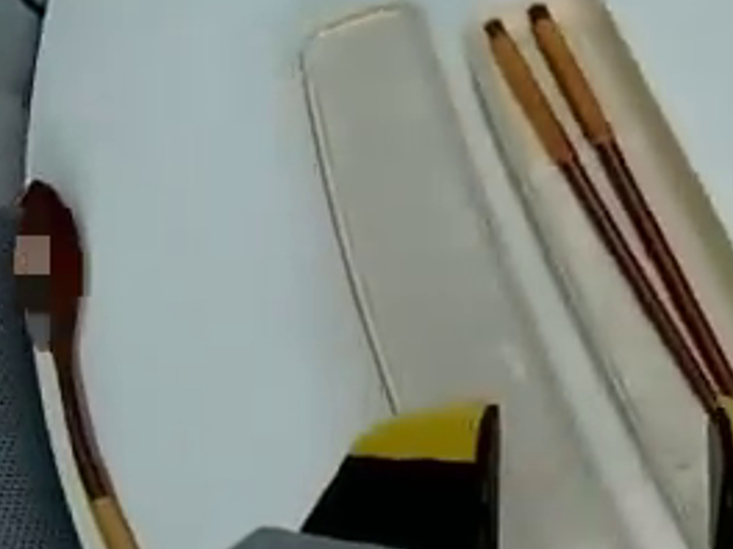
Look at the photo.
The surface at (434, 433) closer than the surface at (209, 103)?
Yes
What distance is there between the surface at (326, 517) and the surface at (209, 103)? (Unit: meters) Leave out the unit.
0.195
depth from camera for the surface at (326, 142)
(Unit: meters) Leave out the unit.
0.220
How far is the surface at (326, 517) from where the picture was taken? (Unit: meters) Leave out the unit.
0.087
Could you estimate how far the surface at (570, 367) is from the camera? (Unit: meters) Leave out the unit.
0.180
